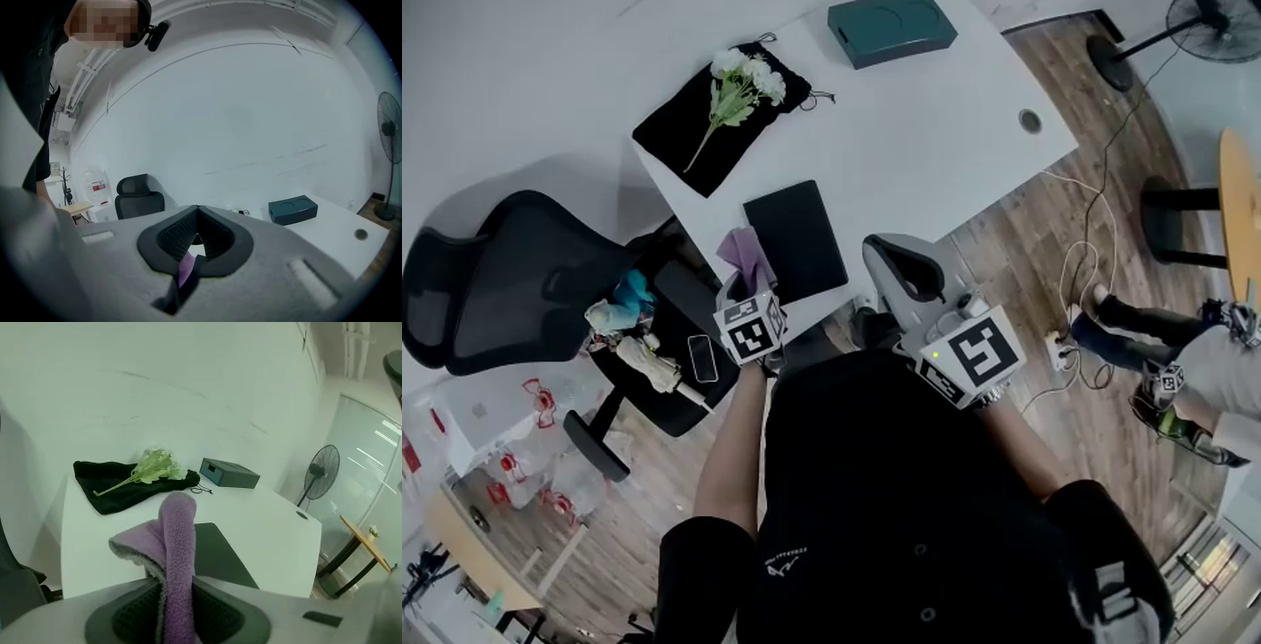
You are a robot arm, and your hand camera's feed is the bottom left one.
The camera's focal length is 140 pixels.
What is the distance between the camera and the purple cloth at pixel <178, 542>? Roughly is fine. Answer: The purple cloth at pixel <178, 542> sits about 96 mm away.
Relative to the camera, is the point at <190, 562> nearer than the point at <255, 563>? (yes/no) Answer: yes
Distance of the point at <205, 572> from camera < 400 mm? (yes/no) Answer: yes
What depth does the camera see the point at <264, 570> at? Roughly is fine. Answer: I'd estimate 212 mm.
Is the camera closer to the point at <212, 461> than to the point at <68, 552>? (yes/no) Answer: no
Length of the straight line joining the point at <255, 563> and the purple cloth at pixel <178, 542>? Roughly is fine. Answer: Straight line: 202 mm.
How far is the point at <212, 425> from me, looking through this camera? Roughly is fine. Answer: That's 640 mm.
